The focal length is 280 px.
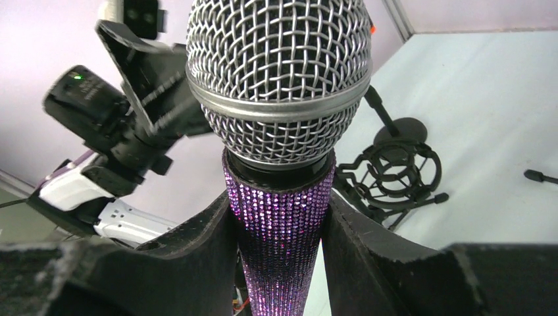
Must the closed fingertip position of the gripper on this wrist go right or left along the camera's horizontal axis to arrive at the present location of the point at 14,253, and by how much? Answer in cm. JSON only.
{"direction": "left", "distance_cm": 3.1}

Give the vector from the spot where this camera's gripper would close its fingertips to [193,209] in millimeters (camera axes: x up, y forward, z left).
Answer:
(-134, 706, 265)

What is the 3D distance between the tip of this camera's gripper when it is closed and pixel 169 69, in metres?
0.127

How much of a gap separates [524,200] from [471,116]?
194mm

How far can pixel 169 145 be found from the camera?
30.2 cm

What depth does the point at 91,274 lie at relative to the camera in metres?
0.036

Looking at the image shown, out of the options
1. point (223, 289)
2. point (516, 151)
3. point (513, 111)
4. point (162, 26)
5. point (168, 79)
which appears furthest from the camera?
point (513, 111)

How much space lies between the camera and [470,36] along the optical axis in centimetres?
66.1

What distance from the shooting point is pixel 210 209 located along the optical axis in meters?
0.108

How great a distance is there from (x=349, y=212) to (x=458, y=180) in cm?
43.9

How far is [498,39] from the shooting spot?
0.598 meters

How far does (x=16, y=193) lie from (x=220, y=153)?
0.479 metres

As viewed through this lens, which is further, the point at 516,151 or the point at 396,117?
the point at 396,117

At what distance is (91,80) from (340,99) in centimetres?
29.8

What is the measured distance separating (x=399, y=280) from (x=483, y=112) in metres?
0.580

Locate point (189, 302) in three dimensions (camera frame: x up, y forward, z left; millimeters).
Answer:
(-33, 65, 21)

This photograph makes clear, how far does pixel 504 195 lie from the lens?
39.8 centimetres

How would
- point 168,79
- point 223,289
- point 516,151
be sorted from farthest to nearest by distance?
point 516,151, point 168,79, point 223,289

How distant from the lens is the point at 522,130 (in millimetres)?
440

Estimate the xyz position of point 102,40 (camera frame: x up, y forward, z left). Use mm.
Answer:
(90, 213, 136)

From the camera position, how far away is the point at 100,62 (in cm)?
61.5

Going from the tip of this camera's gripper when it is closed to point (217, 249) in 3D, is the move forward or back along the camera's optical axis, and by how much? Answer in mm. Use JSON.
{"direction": "back", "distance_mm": 61}

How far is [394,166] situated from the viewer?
35.7 centimetres

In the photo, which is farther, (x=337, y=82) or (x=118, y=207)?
(x=118, y=207)

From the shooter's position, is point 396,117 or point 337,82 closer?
point 337,82

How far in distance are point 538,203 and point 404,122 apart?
0.279 m

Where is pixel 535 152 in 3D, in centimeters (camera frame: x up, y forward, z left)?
(1.0, 40.8, -36.9)
